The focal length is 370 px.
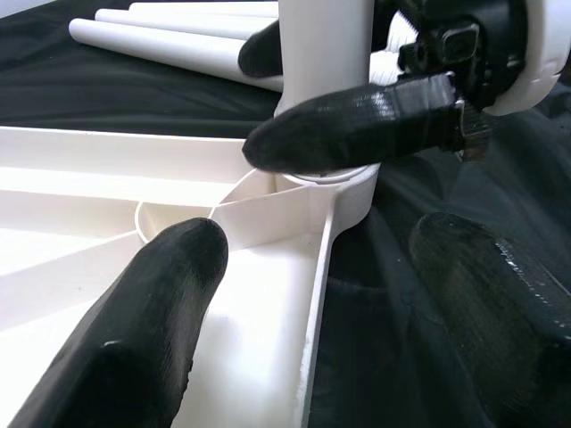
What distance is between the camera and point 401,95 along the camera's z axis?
0.11 m

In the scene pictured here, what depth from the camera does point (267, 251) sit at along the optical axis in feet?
0.59

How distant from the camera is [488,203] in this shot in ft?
0.62

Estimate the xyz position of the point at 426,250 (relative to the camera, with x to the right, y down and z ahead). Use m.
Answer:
(0.034, 0.009, 0.093)

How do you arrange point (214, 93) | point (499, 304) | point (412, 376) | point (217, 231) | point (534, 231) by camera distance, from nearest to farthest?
point (499, 304)
point (217, 231)
point (412, 376)
point (534, 231)
point (214, 93)

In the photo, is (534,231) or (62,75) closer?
(534,231)

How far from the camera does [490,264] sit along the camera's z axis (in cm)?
6.9

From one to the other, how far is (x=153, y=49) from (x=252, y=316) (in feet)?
0.96

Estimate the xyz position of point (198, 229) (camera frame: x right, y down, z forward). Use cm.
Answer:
(-2.3, 0.4, 9.1)

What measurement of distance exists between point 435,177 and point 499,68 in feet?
0.31

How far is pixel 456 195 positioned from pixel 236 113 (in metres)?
0.17

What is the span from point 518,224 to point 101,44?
0.41m

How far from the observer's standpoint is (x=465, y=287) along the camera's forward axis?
0.240ft

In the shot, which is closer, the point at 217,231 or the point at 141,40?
the point at 217,231

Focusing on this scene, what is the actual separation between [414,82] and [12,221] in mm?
220

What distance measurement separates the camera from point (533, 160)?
214mm

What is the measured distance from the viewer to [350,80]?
14.5 cm

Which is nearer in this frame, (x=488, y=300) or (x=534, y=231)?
(x=488, y=300)

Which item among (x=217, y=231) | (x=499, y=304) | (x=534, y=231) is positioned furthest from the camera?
(x=534, y=231)

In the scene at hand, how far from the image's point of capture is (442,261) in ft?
0.28

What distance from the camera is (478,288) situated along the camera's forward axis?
6.9 cm

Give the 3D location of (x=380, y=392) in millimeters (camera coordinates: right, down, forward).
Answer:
(31, 63, 128)

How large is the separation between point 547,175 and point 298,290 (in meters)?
0.16
